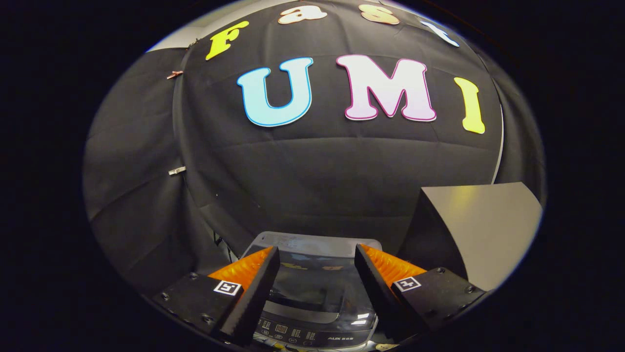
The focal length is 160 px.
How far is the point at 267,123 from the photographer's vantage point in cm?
56.2

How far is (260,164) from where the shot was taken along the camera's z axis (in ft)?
2.104

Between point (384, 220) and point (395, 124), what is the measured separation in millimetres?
461

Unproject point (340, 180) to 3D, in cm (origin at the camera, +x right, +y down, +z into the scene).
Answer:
(8.9, -1.1, 61.3)

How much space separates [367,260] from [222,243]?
1156 millimetres

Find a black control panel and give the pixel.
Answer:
(302, 335)

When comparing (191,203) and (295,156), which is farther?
(191,203)

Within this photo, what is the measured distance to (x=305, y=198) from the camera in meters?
0.676

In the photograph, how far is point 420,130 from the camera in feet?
1.543

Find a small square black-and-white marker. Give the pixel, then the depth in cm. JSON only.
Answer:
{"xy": [228, 287], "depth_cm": 6.1}

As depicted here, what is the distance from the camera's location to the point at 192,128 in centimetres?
60.7

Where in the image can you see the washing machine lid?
(317, 286)

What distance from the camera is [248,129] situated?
0.581 metres

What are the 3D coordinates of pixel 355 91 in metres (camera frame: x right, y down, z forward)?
(0.134, -0.366, 0.462)

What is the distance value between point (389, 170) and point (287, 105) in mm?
472

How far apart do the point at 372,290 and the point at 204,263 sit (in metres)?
1.241

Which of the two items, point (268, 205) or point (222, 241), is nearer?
point (268, 205)

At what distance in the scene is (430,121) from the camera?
0.443 meters

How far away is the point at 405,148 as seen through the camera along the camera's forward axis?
0.513 m

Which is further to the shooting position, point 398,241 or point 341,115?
point 398,241
